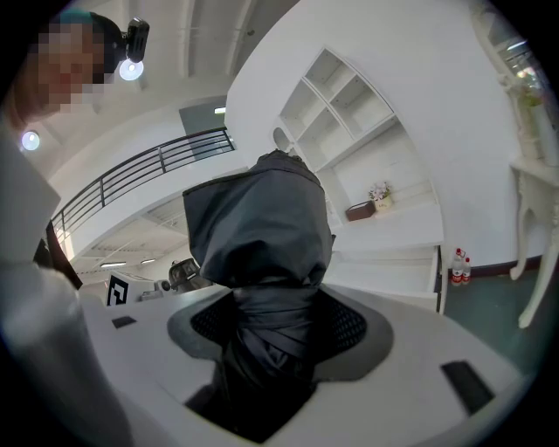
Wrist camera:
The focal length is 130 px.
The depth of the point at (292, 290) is 3.3 in.
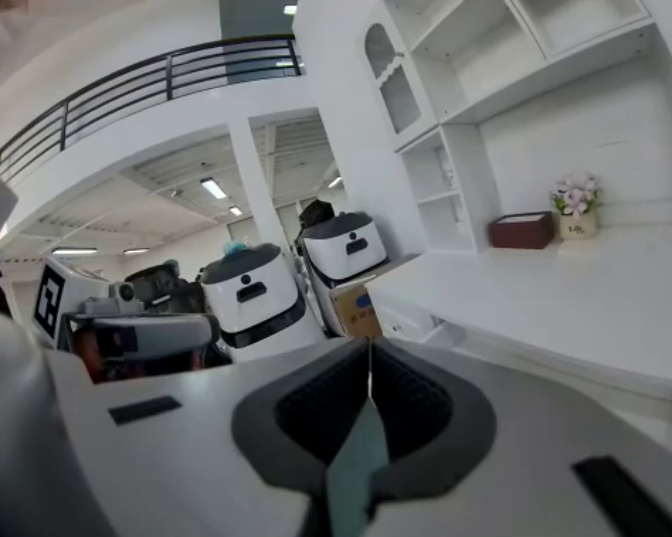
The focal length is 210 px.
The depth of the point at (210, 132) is 72.0 in.
